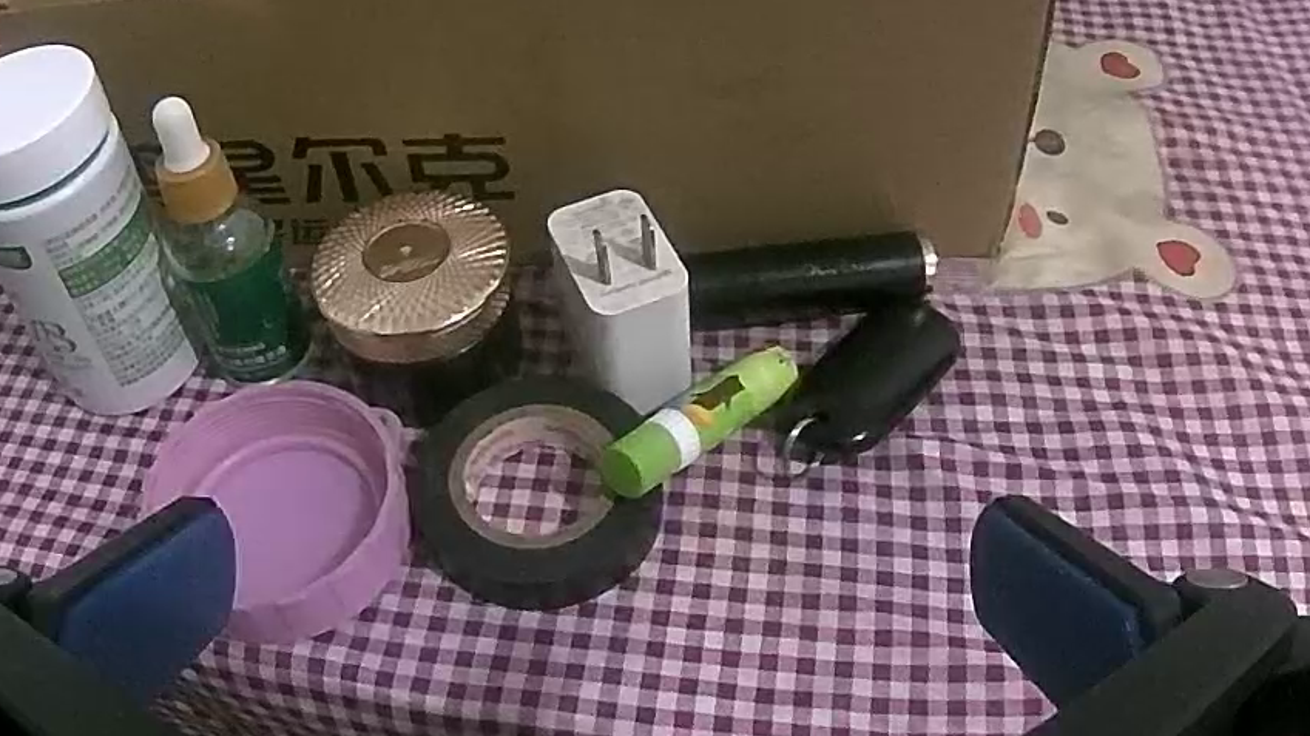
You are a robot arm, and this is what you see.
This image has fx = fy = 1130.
If the picture were gradually cropped from its left side, which of the black key fob at column 877, row 375 or the white charger at column 619, row 276 would survive longer?
(a) the white charger
(b) the black key fob
(b)
To set a cup down right next to the black key fob at column 877, row 375, which side of the image should it go on, left or right?
(a) right
(b) left
(a)
From the camera's view, would pushing the white charger at column 619, row 276 on its left side make it slide toward the white bottle at column 28, row 145?
(a) yes
(b) no
(b)
